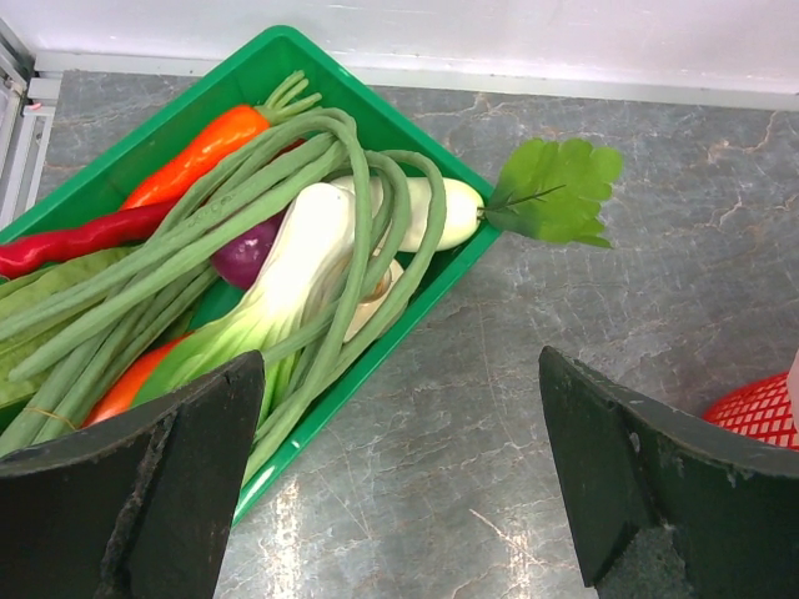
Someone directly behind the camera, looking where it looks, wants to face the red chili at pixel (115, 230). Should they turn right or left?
left
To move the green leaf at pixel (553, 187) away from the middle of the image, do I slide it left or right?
right
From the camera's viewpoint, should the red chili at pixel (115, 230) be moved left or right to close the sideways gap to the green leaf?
right
